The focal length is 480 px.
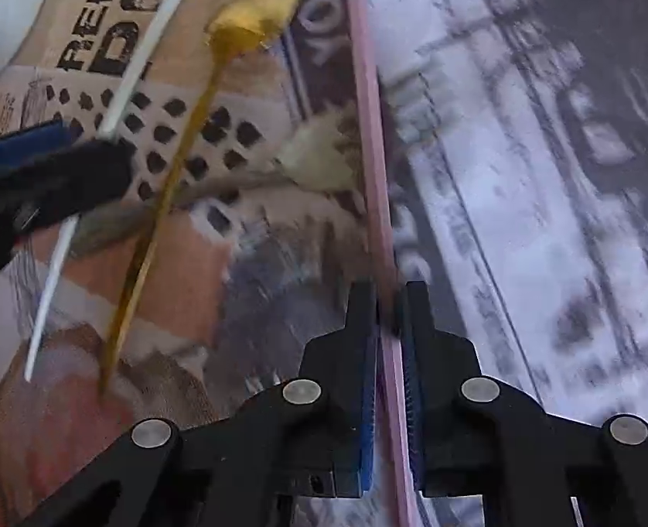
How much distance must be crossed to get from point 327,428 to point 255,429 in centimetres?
1.2

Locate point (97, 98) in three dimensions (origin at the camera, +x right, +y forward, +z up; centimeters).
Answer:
(-10.0, 18.1, 6.6)

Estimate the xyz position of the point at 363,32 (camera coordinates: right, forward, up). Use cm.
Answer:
(1.1, 13.6, 7.1)

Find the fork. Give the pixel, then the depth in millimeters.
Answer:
(319, 153), 143 millimeters

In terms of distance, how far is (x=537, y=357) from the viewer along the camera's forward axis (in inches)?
4.64

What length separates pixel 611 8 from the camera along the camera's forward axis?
0.376 feet

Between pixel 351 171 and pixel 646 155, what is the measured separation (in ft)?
0.288

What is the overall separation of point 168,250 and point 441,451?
4.64 inches

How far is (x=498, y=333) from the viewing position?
4.80 inches

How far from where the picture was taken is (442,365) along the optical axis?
88 millimetres

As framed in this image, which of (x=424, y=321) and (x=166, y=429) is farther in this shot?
(x=424, y=321)

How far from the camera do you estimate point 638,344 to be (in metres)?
0.109

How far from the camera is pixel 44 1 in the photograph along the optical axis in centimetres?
21.2

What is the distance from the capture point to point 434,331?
0.097m

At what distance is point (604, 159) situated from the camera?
0.114 meters

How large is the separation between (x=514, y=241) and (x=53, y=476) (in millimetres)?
205

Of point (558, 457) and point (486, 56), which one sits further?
point (486, 56)

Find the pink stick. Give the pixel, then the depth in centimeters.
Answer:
(372, 149), 13.2 centimeters

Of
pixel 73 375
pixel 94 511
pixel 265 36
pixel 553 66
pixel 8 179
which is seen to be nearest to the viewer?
pixel 94 511
